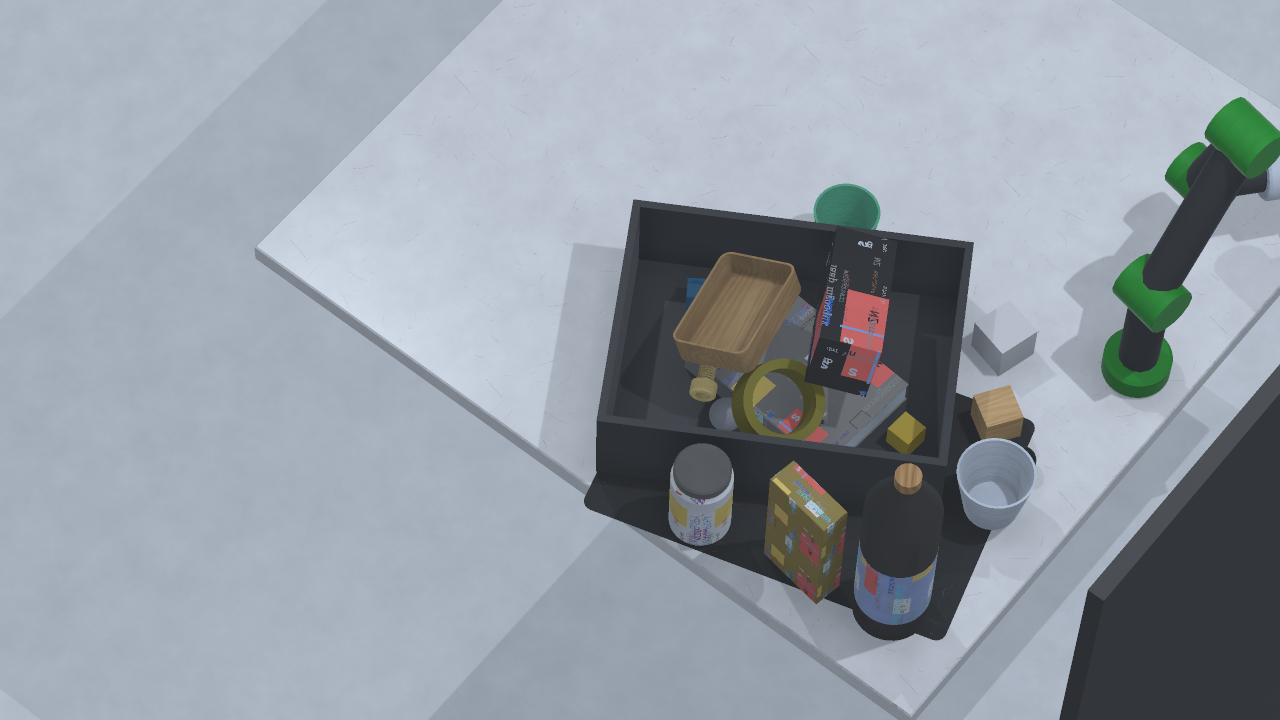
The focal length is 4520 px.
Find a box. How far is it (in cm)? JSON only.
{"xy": [851, 311], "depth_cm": 515.0}
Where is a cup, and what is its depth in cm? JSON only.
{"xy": [995, 481], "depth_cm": 522.8}
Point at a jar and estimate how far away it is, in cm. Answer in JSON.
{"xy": [701, 494], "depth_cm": 508.0}
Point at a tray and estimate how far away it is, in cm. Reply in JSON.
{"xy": [737, 312], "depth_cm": 523.9}
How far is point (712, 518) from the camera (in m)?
5.13
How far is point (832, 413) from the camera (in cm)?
523.3
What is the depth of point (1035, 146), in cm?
546.7
